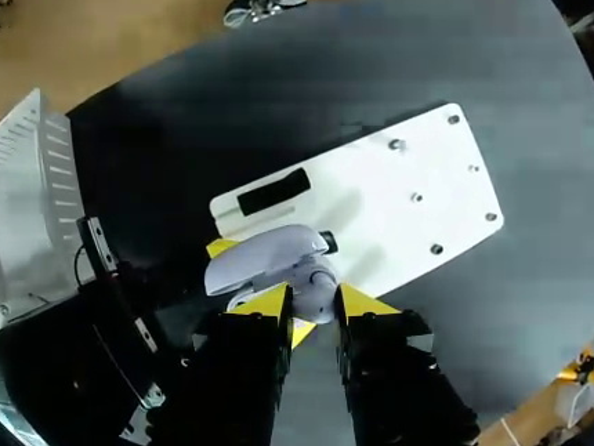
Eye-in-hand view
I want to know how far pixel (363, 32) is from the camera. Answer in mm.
285 mm
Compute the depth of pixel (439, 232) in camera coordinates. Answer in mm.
289 mm
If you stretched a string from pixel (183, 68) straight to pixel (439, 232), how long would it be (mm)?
349 mm
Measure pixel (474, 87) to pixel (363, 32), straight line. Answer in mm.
156 mm
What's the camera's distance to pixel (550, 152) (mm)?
287 mm
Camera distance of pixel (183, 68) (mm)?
292 mm
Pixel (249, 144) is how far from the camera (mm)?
296 mm
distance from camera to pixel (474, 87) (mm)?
286 mm
